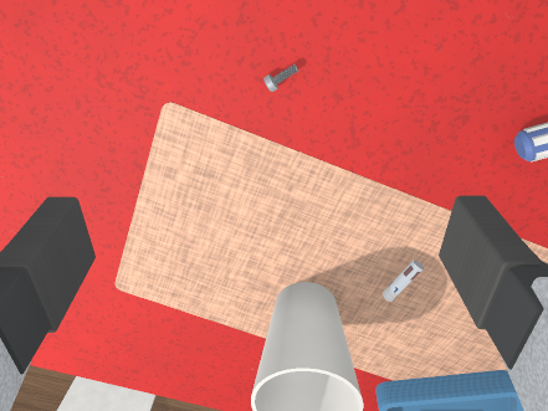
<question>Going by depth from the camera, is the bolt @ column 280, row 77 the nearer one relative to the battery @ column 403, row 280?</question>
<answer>Yes</answer>
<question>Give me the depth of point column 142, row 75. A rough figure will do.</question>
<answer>About 271 mm</answer>
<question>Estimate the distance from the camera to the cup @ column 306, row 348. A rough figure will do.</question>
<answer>About 291 mm</answer>
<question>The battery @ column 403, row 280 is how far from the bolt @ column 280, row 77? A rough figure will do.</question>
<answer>About 201 mm</answer>
